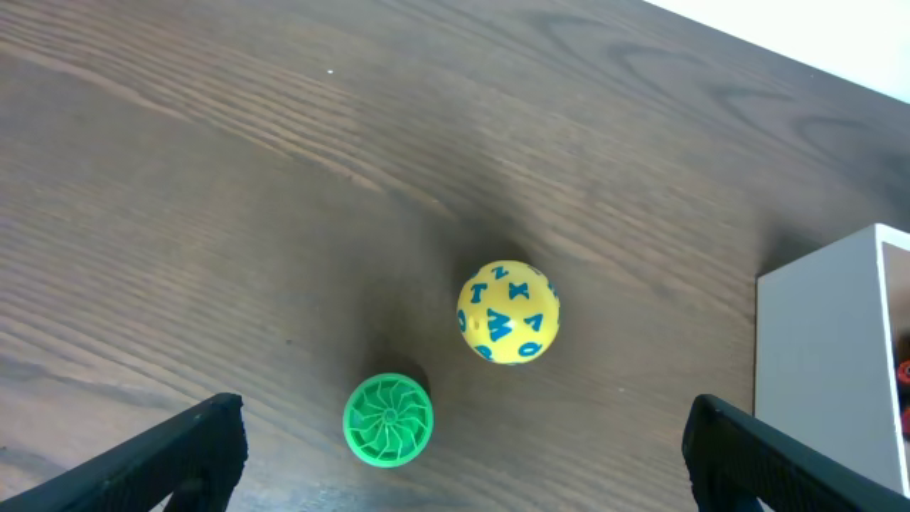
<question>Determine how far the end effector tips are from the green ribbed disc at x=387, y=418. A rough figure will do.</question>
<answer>18 centimeters</answer>
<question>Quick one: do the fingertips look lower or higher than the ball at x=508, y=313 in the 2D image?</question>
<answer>lower</answer>
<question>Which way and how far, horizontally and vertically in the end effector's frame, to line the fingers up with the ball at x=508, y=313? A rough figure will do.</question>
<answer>3 centimeters right, 7 centimeters down</answer>
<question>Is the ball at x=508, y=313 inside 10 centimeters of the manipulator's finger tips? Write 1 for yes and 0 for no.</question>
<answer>0</answer>
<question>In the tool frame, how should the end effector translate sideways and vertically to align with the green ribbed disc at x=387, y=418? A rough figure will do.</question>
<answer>4 centimeters left, 13 centimeters down</answer>
